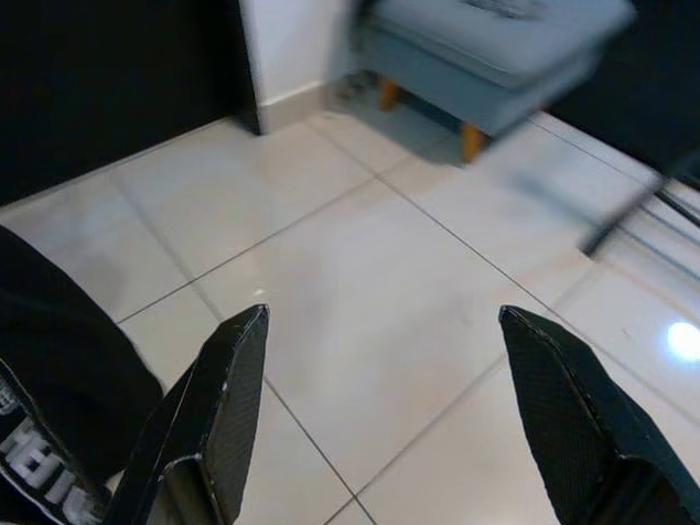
Q1. Which is the more distant of the spot at pixel column 352, row 513 and the spot at pixel column 229, row 264?
A1. spot at pixel column 229, row 264

Q2. Which is the more distant of the spot at pixel column 652, row 381 and the spot at pixel column 171, row 465?
A2. spot at pixel column 652, row 381

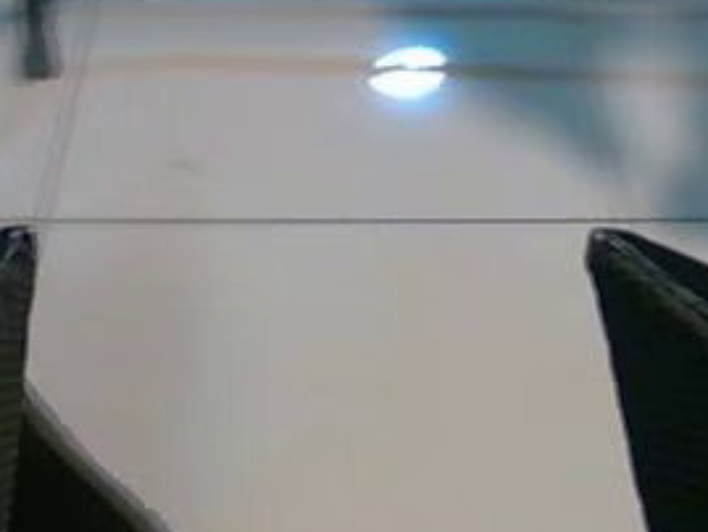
Q3. Which is the more distant of the spot at pixel column 98, row 38 and the spot at pixel column 319, row 309?
A3. spot at pixel column 98, row 38

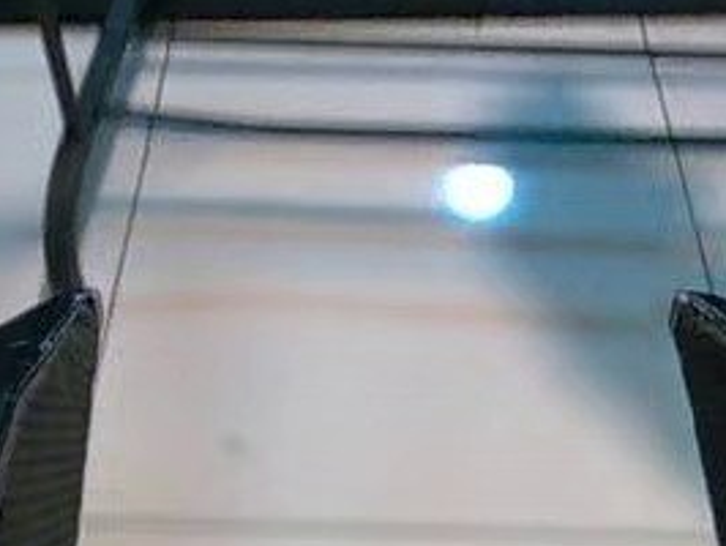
Q4. Which is the more distant of the spot at pixel column 489, row 358 and the spot at pixel column 77, row 416?
A4. spot at pixel column 489, row 358

